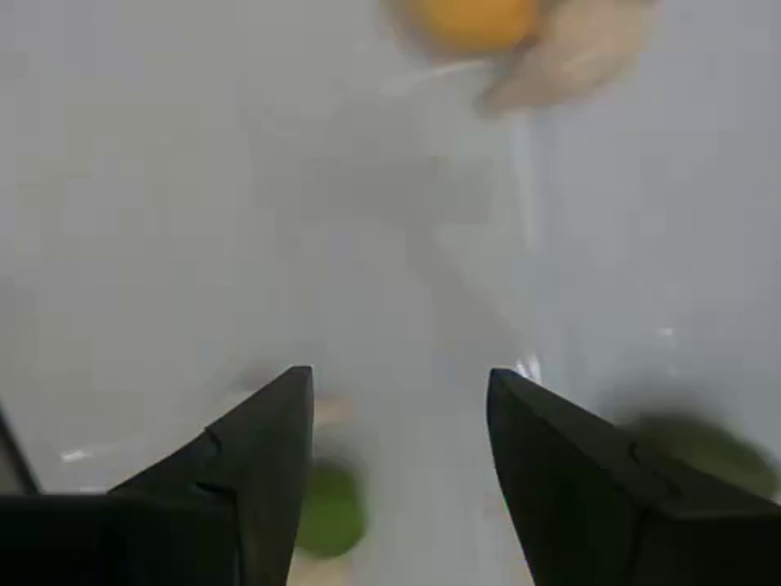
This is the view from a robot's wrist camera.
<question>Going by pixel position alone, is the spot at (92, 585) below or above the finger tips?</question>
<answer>below</answer>
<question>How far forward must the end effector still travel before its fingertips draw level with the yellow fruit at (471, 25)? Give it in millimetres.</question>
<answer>about 125 millimetres</answer>
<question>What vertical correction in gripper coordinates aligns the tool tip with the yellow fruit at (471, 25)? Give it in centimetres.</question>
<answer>8.1 centimetres up</answer>
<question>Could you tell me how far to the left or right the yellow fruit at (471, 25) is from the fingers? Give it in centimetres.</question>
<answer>3.2 centimetres right</answer>
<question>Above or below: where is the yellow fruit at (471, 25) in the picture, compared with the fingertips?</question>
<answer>above</answer>
